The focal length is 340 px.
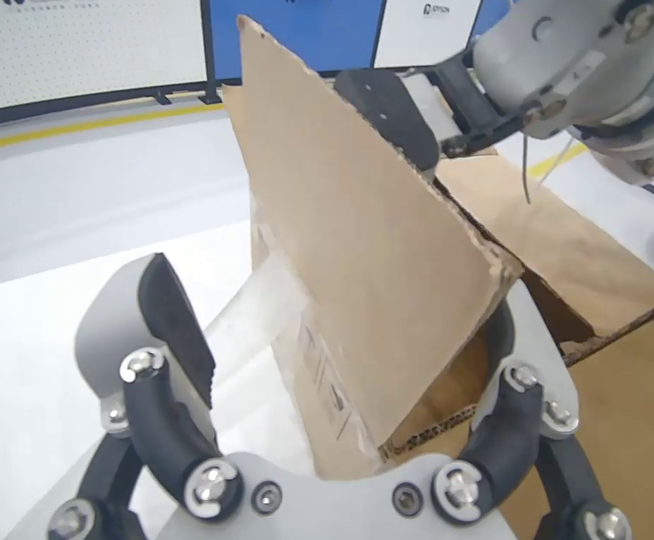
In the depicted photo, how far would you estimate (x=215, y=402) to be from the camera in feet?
1.023

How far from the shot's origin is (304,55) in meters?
2.404

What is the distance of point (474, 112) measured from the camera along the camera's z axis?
5.20 inches

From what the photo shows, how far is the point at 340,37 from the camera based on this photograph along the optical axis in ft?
8.070

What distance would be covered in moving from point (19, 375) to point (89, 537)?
341 millimetres

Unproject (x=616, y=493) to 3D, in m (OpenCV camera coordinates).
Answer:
(0.133, 0.104, 0.143)

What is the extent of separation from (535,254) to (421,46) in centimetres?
341.4

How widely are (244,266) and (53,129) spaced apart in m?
2.003

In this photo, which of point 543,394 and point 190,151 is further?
point 190,151

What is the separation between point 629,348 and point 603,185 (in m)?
2.671

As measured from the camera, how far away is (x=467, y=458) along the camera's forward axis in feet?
0.224

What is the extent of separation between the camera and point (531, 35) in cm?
12.0

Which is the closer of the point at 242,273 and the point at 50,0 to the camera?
the point at 242,273

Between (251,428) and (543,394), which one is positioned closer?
(543,394)

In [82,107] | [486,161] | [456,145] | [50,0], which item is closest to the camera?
[456,145]

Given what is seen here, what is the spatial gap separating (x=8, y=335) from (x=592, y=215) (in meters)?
2.464

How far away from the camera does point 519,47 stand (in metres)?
0.123

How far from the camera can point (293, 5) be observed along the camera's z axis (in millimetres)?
2122

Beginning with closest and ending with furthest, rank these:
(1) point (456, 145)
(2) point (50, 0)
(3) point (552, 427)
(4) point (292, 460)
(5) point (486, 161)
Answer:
(3) point (552, 427) < (1) point (456, 145) < (4) point (292, 460) < (5) point (486, 161) < (2) point (50, 0)

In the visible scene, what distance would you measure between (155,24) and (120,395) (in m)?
2.364

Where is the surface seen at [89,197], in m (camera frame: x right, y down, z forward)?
(-1.008, -0.305, 1.406)

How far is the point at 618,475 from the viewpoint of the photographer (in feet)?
0.487

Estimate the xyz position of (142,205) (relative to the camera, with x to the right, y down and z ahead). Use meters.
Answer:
(-0.783, -0.273, 1.417)
